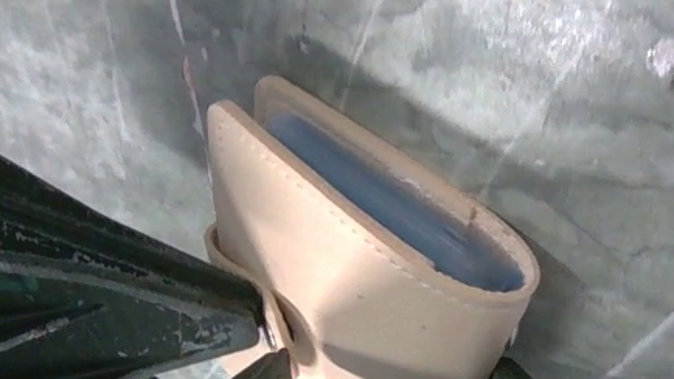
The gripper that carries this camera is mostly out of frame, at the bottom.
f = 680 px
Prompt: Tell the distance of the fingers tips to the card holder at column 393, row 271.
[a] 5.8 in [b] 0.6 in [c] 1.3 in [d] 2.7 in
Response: c

